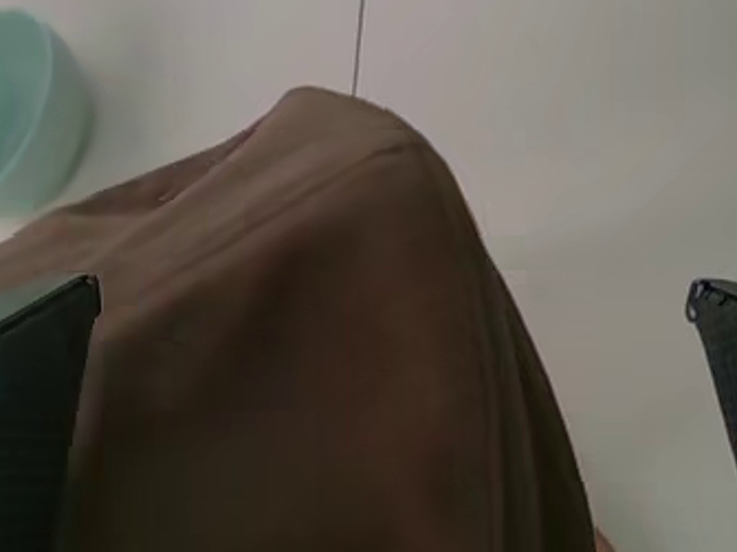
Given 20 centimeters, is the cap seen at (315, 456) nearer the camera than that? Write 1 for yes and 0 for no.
1
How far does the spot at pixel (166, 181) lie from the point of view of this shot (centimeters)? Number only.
15.4
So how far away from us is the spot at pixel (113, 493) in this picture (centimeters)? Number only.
9.5
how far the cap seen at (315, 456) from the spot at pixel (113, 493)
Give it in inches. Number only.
0.9
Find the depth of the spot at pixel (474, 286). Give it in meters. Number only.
0.110
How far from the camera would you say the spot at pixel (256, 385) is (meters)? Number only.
0.107
